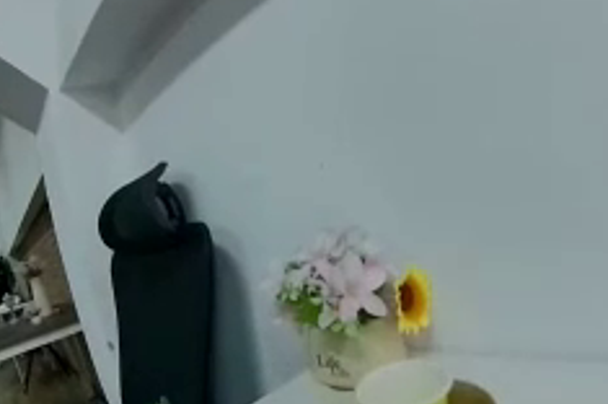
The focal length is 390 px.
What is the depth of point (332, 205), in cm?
56.5
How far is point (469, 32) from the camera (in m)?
0.379
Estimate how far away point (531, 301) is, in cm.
41.4
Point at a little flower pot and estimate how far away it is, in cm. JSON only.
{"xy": [340, 361], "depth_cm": 45.3}
